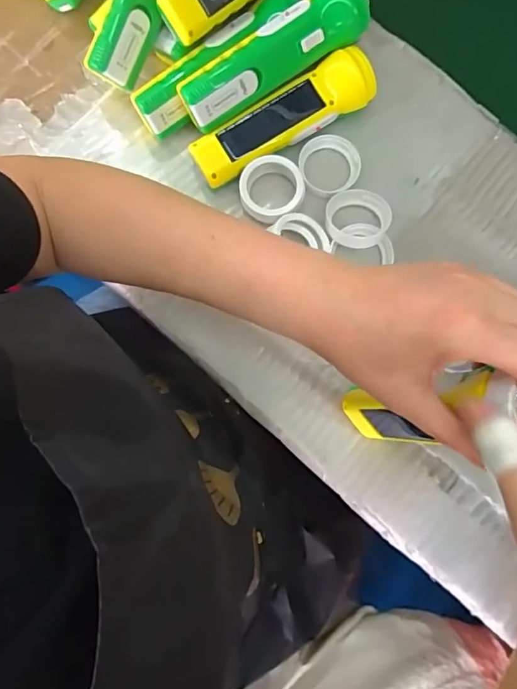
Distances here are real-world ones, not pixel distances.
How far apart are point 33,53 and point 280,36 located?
0.236 m

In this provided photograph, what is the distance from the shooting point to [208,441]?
385 millimetres

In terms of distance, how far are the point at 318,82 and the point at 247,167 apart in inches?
3.66

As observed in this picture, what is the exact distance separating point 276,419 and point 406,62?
0.344m

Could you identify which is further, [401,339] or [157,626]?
[401,339]

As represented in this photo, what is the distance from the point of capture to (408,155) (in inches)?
16.43

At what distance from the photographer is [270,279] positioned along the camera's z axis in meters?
0.267

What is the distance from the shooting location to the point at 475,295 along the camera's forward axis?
230mm

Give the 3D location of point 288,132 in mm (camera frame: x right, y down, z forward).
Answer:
(25, -177, 385)

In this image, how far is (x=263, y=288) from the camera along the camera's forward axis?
0.878 feet

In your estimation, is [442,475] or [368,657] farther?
[368,657]

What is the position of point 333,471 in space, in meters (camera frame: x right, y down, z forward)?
(0.059, 0.099, 0.392)

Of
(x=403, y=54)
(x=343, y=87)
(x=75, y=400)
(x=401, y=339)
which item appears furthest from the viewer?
(x=403, y=54)

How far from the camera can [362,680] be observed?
1.915 feet

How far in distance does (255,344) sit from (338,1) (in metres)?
0.283

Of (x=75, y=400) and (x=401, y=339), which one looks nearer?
(x=75, y=400)

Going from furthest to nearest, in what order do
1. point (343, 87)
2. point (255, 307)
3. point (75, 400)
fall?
point (343, 87)
point (255, 307)
point (75, 400)

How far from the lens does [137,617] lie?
19.9 centimetres

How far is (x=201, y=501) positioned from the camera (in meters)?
0.275

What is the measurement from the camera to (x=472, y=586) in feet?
1.272

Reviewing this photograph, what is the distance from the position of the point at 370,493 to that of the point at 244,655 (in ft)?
0.771

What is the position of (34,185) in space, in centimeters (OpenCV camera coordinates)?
(-13.7, -9.8, 28.4)

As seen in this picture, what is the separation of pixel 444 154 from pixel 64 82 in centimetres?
35.0
